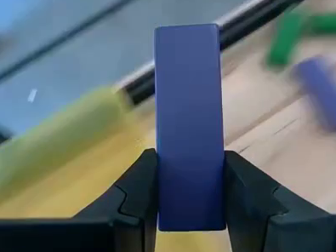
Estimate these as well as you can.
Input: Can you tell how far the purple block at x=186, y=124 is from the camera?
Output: ~9.7 cm
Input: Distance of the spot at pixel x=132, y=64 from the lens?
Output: ~146.8 cm
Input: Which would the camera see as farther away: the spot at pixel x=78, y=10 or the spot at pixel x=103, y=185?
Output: the spot at pixel x=78, y=10
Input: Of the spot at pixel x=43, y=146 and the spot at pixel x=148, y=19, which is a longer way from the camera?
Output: the spot at pixel x=148, y=19
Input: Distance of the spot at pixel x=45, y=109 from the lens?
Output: ~148.6 cm
